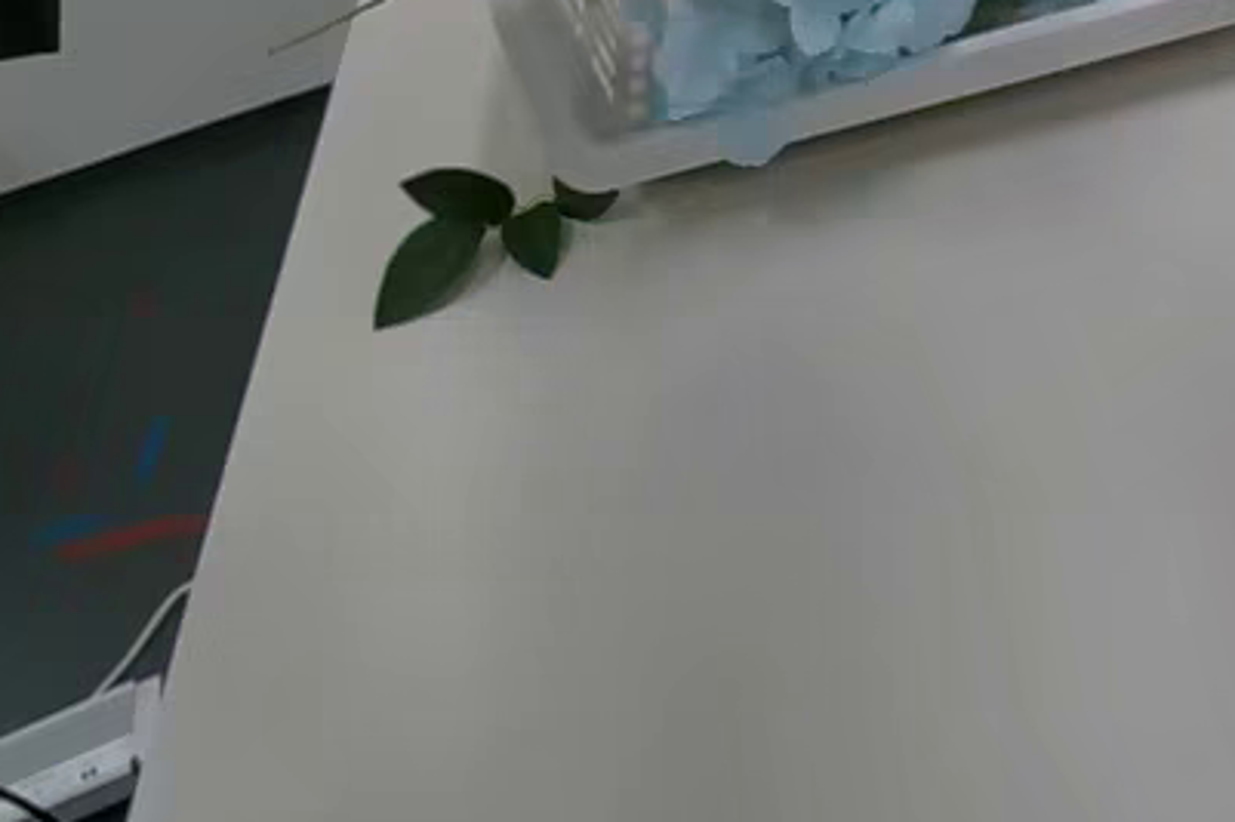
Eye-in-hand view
**Can you estimate how long the broad green leaf @ (423, 272) is?
A: 4.6 centimetres B: 7.0 centimetres**
B: 7.0 centimetres

